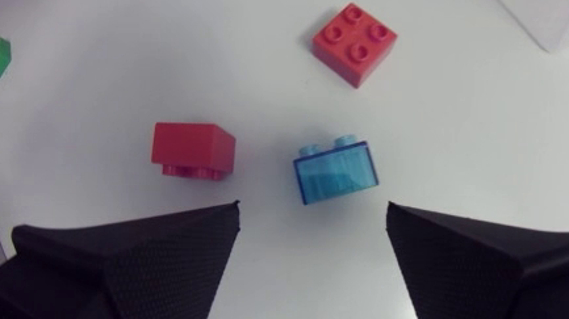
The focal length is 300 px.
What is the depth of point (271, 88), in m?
0.16
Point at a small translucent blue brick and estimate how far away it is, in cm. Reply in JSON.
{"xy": [335, 172], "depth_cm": 12.0}
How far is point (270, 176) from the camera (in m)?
0.15
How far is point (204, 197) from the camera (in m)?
0.15
